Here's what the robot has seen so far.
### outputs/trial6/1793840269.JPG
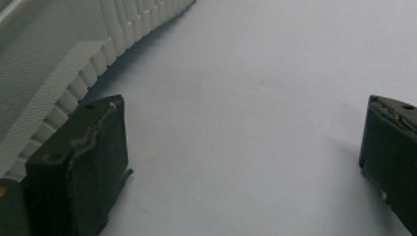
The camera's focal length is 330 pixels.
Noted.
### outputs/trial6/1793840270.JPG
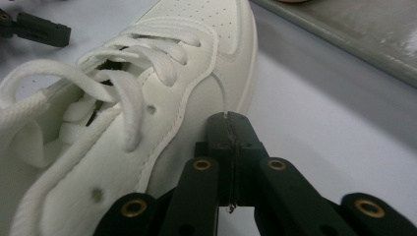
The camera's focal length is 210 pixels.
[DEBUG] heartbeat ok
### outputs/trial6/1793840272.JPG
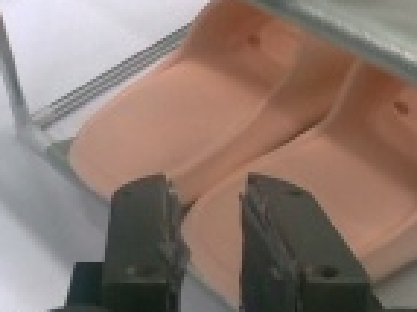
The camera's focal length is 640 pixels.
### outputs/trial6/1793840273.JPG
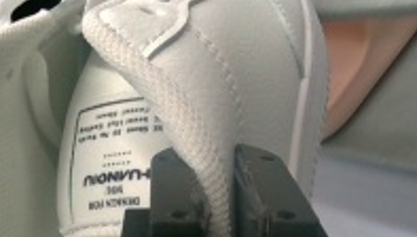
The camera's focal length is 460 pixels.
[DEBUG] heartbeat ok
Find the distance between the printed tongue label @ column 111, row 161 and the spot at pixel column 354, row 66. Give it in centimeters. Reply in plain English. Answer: Taking depth into account, the printed tongue label @ column 111, row 161 and the spot at pixel column 354, row 66 are 34.6 cm apart.
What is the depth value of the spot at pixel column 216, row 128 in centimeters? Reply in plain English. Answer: Looking through the camera, the spot at pixel column 216, row 128 is about 10.3 cm away.
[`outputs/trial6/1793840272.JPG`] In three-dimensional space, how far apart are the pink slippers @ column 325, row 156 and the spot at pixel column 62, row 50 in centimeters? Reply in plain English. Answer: The Euclidean distance from the pink slippers @ column 325, row 156 to the spot at pixel column 62, row 50 measures 23.2 cm.
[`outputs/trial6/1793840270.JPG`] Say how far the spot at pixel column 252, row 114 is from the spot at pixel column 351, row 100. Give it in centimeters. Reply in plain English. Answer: The vector from the spot at pixel column 252, row 114 to the spot at pixel column 351, row 100 has a length of 7.4 cm.
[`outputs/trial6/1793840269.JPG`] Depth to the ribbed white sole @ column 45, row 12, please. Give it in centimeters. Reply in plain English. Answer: The camera depth at the ribbed white sole @ column 45, row 12 is 8.4 cm.
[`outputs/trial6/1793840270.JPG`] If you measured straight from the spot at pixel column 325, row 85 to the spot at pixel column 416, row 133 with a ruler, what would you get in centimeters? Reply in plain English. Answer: The straight-line distance between the spot at pixel column 325, row 85 and the spot at pixel column 416, row 133 is 6.4 cm.
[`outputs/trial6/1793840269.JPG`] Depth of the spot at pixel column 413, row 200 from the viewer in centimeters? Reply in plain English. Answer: The camera's distance to the spot at pixel column 413, row 200 comes out to 7.2 cm.
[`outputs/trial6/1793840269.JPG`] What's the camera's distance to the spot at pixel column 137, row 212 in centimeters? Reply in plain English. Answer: The spot at pixel column 137, row 212 lies at roughly 10.4 cm from the camera.
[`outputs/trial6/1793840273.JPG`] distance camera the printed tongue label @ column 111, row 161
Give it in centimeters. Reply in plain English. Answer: The range from the camera to the printed tongue label @ column 111, row 161 is 12.1 cm.
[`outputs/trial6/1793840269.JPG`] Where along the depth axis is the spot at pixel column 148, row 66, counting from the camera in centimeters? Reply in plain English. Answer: Looking through the camera, the spot at pixel column 148, row 66 is about 13.7 cm away.
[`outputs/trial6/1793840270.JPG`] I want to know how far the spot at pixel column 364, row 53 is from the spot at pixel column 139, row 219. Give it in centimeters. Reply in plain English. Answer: The distance of the spot at pixel column 364, row 53 from the spot at pixel column 139, row 219 is about 20.1 cm.
